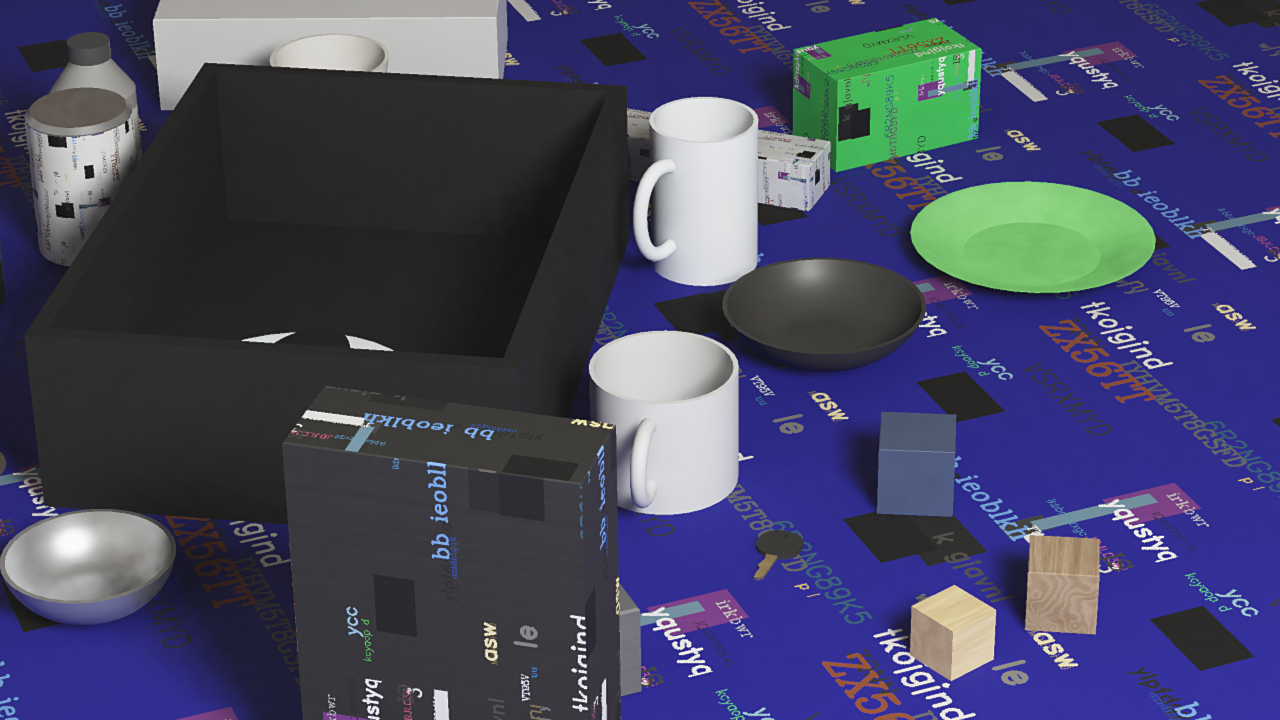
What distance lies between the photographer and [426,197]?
2315mm

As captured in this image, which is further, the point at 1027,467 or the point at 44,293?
the point at 44,293

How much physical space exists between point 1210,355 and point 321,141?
63.5 centimetres

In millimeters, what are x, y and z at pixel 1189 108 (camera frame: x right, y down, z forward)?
(419, -192, 2500)

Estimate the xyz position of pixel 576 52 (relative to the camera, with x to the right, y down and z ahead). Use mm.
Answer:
(-50, -244, 2605)

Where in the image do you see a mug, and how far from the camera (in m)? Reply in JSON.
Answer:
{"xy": [670, 436], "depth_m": 1.974}

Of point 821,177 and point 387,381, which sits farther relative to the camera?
point 821,177

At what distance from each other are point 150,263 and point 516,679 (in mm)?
595

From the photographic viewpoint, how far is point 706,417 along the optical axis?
1976 mm

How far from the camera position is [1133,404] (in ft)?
6.923

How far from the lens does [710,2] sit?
8.824 ft

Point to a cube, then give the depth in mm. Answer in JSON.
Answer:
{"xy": [916, 464], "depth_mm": 1978}

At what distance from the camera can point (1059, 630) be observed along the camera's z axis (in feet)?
6.177

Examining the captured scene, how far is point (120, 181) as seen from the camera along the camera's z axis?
7.431 ft

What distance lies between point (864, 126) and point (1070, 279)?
231 mm

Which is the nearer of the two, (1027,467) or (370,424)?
(370,424)

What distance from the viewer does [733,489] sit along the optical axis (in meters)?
2.025

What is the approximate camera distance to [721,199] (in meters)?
2.228

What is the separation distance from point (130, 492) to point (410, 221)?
39.9 cm
